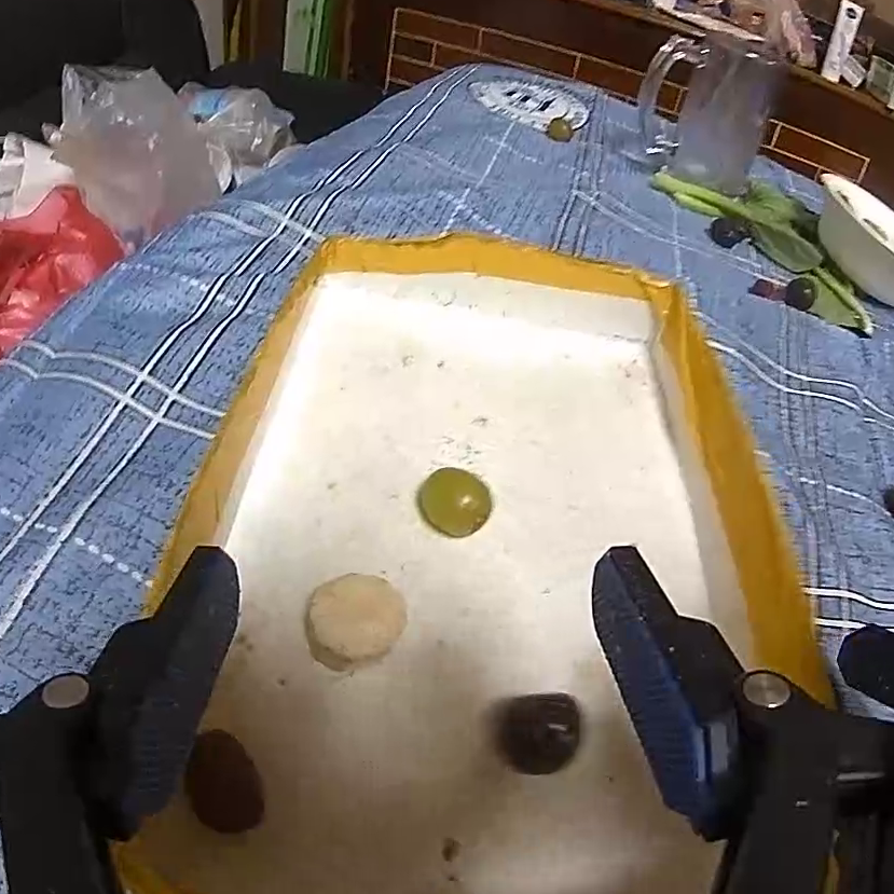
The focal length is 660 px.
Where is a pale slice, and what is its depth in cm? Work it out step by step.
Pixel: (355, 622)
Edge pixels: (304, 622), (408, 622)
Span in the image = 408 - 304 = 104 px
Real span ~ 3.2 cm
Depth = focal length * real span / span in the image = 660 * 3.2 / 104 = 20.3 cm
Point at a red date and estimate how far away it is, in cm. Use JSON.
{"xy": [223, 779], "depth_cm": 15.4}
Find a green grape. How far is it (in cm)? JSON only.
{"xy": [454, 504], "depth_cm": 23.1}
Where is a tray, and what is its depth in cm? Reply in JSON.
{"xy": [721, 412], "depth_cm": 25.8}
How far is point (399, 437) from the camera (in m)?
0.27
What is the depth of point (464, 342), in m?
0.33
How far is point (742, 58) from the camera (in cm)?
45.0
